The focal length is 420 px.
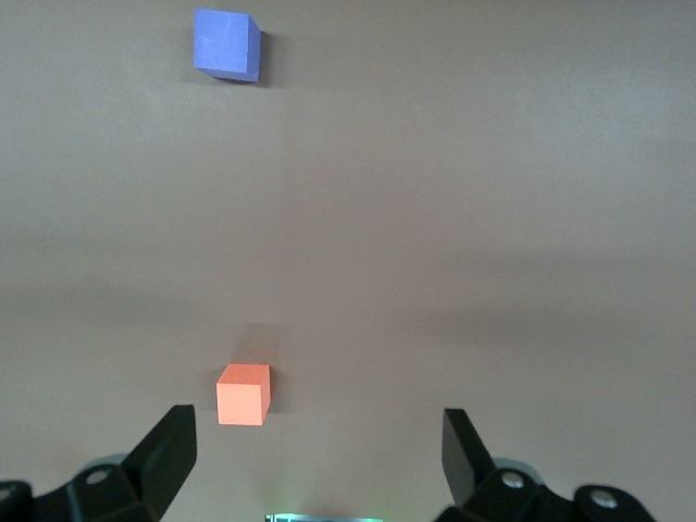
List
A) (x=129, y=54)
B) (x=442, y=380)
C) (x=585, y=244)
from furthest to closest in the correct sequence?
(x=442, y=380)
(x=585, y=244)
(x=129, y=54)

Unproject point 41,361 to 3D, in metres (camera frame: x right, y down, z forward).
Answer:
(-0.460, 0.147, 0.620)

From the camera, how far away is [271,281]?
590 millimetres

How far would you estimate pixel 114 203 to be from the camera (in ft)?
1.853

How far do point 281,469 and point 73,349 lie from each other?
0.363m

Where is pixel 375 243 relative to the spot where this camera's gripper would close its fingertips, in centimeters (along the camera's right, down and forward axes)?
(4.5, -8.7, 41.3)

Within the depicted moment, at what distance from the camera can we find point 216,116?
0.538 meters

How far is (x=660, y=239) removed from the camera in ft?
1.882

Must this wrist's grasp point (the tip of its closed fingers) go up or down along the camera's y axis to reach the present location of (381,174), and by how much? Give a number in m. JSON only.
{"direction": "up", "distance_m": 0.176}

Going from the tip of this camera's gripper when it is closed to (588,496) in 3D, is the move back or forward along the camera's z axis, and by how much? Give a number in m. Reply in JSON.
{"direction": "back", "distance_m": 0.067}

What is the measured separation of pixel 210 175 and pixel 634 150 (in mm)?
558

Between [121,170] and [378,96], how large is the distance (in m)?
0.352

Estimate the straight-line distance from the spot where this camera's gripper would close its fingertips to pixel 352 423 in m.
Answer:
0.516

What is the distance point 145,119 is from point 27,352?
15.41 inches

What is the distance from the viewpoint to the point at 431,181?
1.825 feet

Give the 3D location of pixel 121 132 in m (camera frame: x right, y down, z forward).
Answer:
(-0.298, -0.170, 0.542)

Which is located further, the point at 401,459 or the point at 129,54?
the point at 401,459

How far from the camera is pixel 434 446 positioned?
0.654 meters

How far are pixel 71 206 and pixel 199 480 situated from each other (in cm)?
46.0

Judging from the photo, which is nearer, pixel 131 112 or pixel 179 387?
pixel 131 112

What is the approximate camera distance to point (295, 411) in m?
0.640

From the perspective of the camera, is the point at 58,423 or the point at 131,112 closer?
the point at 131,112

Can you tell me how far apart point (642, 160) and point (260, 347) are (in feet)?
1.904

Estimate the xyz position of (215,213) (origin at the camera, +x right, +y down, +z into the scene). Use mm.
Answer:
(-182, -66, 568)

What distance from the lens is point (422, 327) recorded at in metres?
0.606

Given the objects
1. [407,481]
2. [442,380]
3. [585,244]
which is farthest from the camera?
[407,481]

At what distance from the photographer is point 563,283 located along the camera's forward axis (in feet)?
1.934
